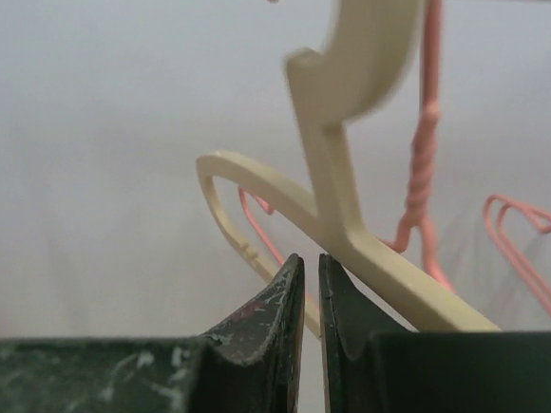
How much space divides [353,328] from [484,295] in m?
0.346

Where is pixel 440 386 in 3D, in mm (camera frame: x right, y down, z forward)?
(13, 14, 31)

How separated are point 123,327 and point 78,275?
73 mm

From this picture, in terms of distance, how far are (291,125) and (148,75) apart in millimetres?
121

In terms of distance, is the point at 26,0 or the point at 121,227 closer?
the point at 26,0

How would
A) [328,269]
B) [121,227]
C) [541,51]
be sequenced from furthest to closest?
1. [121,227]
2. [541,51]
3. [328,269]

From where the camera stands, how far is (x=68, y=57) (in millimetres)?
347

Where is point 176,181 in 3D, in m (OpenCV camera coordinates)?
(-0.086, -0.022, 0.376)

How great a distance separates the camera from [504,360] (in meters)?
0.031

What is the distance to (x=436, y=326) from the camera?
0.103 metres

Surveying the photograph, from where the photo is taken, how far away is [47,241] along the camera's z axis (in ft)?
1.407

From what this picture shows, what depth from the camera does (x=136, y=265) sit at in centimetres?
42.3

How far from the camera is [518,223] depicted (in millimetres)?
332

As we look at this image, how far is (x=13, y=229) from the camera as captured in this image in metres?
0.428

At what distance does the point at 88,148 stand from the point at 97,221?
0.072 meters

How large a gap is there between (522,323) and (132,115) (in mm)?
405

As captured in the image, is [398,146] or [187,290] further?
[187,290]

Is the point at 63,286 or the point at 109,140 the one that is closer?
the point at 109,140

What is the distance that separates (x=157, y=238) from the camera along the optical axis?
1.328ft

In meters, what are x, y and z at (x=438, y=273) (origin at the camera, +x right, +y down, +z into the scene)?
(0.150, 0.062, 0.363)

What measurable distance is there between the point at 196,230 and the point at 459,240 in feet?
0.787

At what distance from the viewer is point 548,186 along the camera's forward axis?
1.027 ft

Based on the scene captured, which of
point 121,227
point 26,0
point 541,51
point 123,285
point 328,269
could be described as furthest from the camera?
point 123,285
